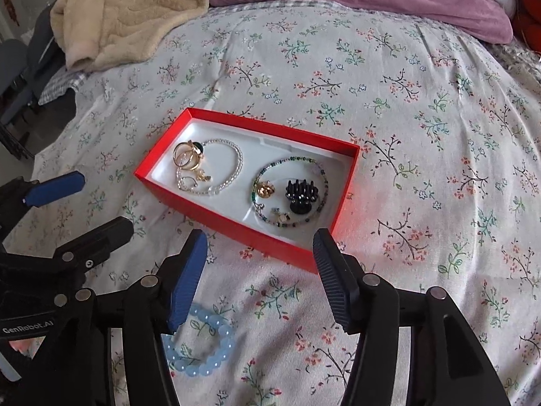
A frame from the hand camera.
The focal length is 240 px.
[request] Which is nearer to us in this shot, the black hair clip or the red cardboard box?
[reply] The black hair clip
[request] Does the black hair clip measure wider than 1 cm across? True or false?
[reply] True
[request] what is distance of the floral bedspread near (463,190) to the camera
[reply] Approx. 17.8 cm
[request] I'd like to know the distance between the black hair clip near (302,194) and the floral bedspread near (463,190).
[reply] Approx. 17.5 cm
